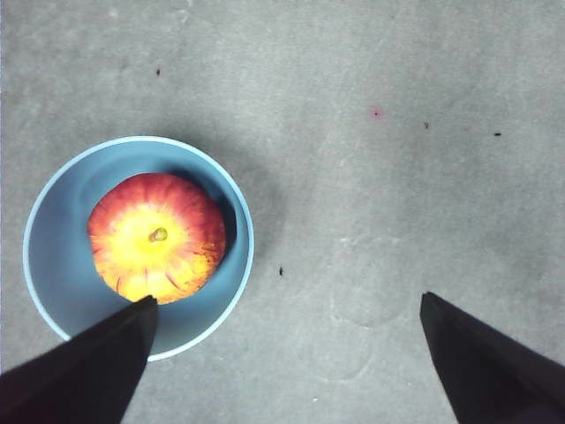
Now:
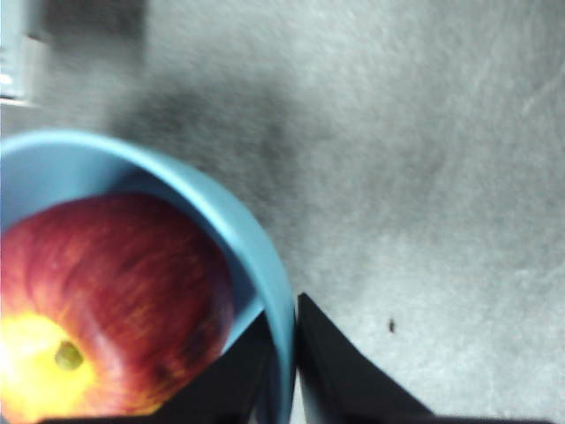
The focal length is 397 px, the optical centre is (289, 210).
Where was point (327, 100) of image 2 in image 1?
[251, 152]
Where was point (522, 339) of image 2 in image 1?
[345, 275]
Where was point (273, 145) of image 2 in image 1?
hidden
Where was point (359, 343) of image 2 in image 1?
[263, 282]
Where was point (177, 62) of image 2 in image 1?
[172, 126]
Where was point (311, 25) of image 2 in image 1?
[245, 117]
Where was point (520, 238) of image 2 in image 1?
[341, 223]
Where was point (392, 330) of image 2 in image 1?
[281, 274]
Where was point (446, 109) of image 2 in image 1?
[307, 161]
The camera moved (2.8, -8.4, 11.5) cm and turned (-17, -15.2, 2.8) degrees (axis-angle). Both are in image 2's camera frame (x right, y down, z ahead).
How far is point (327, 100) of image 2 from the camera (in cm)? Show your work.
In image 1: (251, 152)
Lens distortion: small
With the camera's turn undone = (251, 152) rotated by (17, 15.2, -2.8) degrees = (353, 20)
Parallax in y = 20 - 100 = -80 px
Pixels from centre = 20 - 210 = -190 px
Depth = (focal length * move down - pixels from centre * move ahead) / parallax = (397 * (-8.4) - (-190) * 11.5) / (-80) = (-3334.8 - (-2185)) / (-80) = -1149.8 / (-80) = 14.4 cm
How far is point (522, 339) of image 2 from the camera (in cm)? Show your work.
In image 1: (345, 275)
Lens distortion: small
With the camera's turn undone = (345, 275) rotated by (17, 15.2, -2.8) degrees = (460, 150)
Parallax in y = 150 - 339 = -189 px
Pixels from centre = 150 - 210 = -60 px
Depth = (focal length * move down - pixels from centre * move ahead) / parallax = (397 * (-8.4) - (-60) * 11.5) / (-189) = (-3334.8 - (-690)) / (-189) = -2644.8 / (-189) = 14.0 cm
